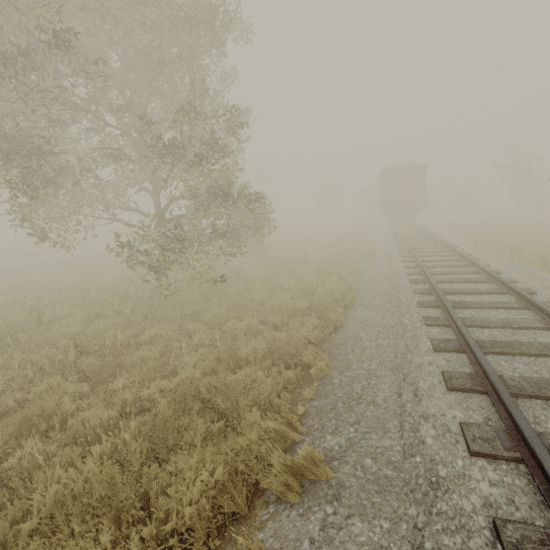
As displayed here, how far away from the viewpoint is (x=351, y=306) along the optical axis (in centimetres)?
795

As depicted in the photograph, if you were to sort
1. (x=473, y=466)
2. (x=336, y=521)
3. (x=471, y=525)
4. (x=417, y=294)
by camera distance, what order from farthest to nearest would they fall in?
1. (x=417, y=294)
2. (x=473, y=466)
3. (x=336, y=521)
4. (x=471, y=525)

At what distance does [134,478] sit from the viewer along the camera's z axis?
3509mm

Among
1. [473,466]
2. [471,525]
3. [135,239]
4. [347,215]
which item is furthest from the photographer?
[347,215]

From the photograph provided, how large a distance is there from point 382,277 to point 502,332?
16.5 feet

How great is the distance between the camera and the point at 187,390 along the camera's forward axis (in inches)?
186

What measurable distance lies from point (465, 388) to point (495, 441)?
880mm

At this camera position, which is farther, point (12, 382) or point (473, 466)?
point (12, 382)

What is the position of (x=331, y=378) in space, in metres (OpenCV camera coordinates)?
(0.85, 1.55, 4.78)

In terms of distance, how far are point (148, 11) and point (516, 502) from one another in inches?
446

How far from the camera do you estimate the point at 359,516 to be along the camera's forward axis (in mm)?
2597

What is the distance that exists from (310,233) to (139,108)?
68.6ft

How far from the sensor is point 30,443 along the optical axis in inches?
159

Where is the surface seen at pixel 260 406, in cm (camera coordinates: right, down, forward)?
(-20, 184, 450)

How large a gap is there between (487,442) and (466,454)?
0.23 meters

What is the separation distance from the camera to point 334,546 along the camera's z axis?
2.40 meters

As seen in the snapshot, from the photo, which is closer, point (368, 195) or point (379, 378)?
point (379, 378)

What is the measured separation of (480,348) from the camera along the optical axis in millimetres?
4650

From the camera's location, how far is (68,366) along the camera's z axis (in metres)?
6.32

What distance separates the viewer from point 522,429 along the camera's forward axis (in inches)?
111

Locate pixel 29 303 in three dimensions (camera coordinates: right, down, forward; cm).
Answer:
(-843, 97, 1107)

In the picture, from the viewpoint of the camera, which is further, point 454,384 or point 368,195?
point 368,195

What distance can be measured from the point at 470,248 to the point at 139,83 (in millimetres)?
15073
